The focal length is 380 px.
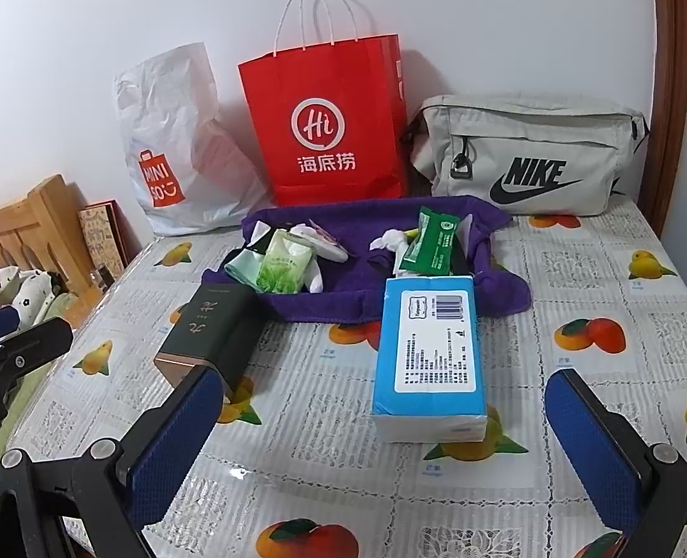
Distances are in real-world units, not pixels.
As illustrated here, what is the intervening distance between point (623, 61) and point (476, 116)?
333 millimetres

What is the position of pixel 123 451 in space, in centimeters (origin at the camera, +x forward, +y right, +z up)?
(7.1, -5.2, -4.0)

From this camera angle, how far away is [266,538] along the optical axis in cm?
25.8

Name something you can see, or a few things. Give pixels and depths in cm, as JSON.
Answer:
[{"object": "tissue pack", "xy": [429, 355], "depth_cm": 30.6}]

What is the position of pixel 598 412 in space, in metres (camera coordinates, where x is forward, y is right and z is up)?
(0.076, 0.063, -0.035)

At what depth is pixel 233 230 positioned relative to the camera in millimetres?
649

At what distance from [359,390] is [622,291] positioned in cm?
33.8

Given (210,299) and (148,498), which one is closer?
(148,498)

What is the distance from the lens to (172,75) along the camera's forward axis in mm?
472

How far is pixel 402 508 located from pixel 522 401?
0.147 m

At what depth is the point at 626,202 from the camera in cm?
51.6

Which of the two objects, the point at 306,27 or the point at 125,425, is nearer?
the point at 125,425

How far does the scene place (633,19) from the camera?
1.278 ft

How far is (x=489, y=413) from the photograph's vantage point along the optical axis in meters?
0.310

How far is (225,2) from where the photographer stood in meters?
0.536

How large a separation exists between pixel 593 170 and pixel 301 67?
458 mm

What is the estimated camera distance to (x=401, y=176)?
0.579 meters
